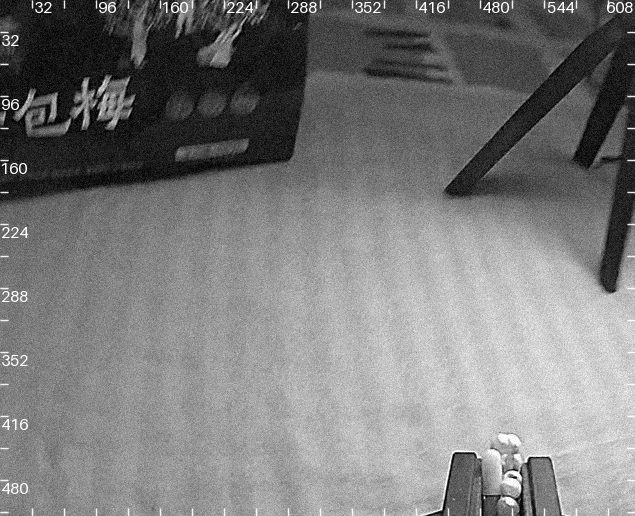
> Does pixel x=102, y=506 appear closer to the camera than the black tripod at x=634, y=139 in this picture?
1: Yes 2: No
1
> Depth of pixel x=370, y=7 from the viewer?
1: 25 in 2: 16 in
1
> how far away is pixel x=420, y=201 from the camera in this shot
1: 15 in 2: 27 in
1
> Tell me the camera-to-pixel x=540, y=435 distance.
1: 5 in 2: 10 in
2
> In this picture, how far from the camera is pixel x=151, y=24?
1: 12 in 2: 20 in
1
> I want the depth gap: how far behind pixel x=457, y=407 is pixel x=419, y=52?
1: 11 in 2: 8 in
1
